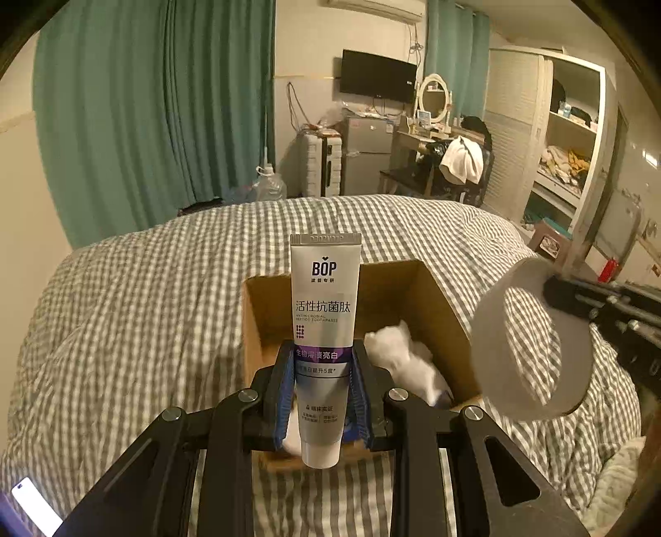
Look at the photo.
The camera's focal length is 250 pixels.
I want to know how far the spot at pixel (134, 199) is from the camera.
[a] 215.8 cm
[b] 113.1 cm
b
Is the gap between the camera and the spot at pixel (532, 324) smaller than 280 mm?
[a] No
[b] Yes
a
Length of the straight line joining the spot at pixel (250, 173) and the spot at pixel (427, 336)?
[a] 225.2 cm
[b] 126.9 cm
a
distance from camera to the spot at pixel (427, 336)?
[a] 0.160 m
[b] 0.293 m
b
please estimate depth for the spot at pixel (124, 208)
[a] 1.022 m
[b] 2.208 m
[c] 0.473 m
a
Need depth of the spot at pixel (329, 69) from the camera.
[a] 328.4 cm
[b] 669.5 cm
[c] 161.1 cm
c
